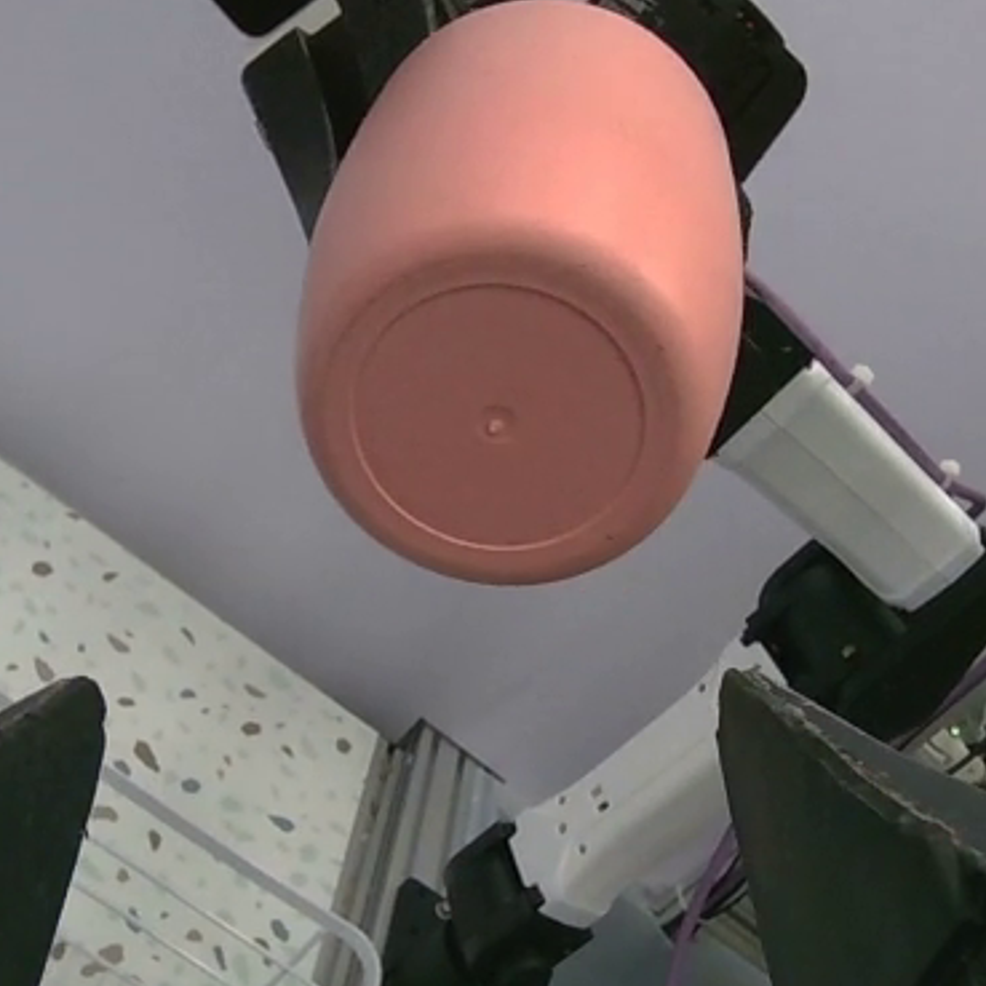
Question: I need the width of the coral-pink cup.
Answer: 5.9 centimetres

